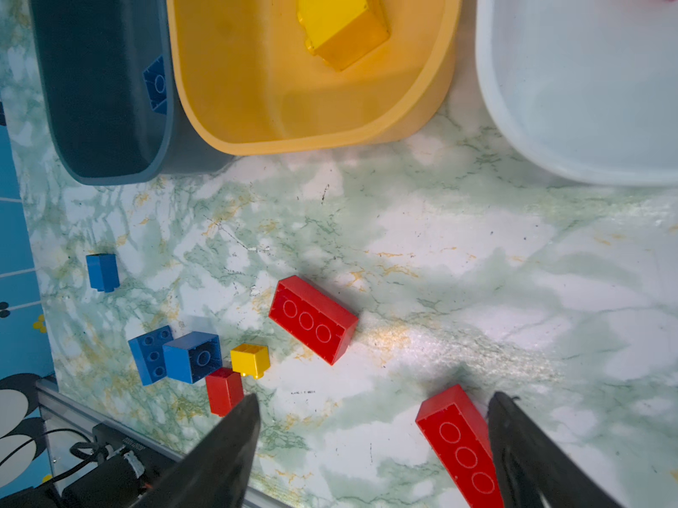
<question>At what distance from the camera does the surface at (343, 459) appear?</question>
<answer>247mm</answer>
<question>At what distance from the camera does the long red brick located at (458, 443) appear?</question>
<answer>171mm</answer>
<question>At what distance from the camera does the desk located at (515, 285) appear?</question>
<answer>158mm</answer>
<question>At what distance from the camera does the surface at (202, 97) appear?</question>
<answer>183mm</answer>
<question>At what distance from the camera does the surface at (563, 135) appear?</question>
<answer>133mm</answer>
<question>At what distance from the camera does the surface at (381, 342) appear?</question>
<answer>211mm</answer>
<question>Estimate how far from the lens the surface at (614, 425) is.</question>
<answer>142mm</answer>
